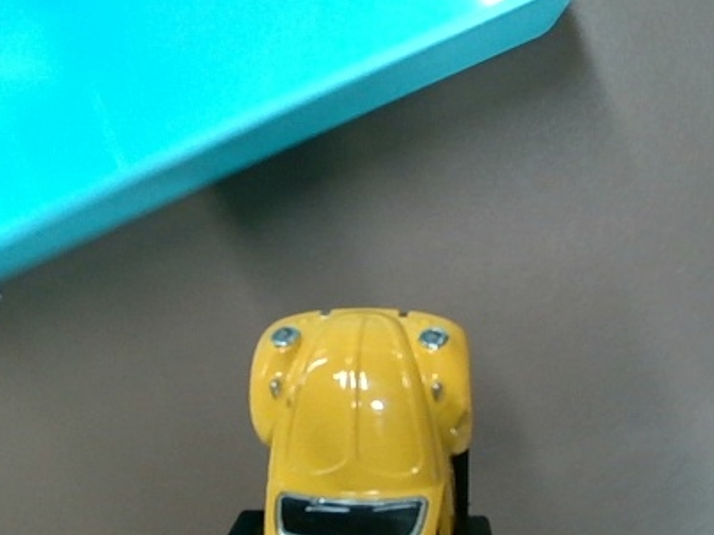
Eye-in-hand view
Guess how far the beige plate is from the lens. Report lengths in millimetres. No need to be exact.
I'd need a view that shows the beige plate, and this one doesn't.
